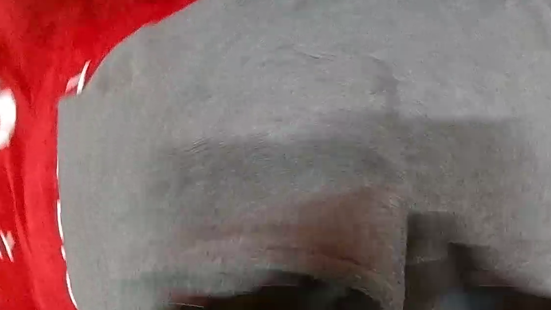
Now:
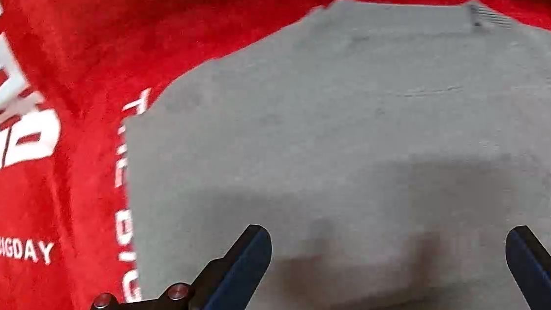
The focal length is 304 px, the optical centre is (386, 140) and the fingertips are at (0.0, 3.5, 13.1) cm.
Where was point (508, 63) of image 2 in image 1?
[499, 27]
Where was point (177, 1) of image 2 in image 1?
out of view
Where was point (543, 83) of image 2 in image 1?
[542, 53]
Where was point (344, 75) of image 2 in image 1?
[290, 36]
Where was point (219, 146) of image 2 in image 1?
[145, 128]
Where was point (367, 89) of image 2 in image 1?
[316, 53]
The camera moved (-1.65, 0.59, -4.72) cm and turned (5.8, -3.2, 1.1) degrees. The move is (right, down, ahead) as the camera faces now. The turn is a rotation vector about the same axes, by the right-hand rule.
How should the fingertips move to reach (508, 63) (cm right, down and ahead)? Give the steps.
Match in image 1: (499, 27)
Lens distortion: too large to triangulate
Estimated depth ≈ 23.2 cm
Right of the camera ≈ 10.1 cm
Down from the camera ≈ -6.4 cm
Offset = (right, down, depth) - fingertips = (10.1, -6.4, 23.2) - (0.0, 3.5, 13.1) = (10.1, -9.9, 10.1) cm
If I closed now, would that point be between the fingertips? no
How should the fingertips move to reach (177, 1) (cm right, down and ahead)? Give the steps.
Match in image 1: out of view, so can't triangulate
Estimated depth ≈ 18.2 cm
Right of the camera ≈ -16.7 cm
Down from the camera ≈ -11.1 cm
Offset = (right, down, depth) - fingertips = (-16.7, -11.1, 18.2) - (0.0, 3.5, 13.1) = (-16.7, -14.6, 5.1) cm
If I closed now, would that point be between the fingertips? no
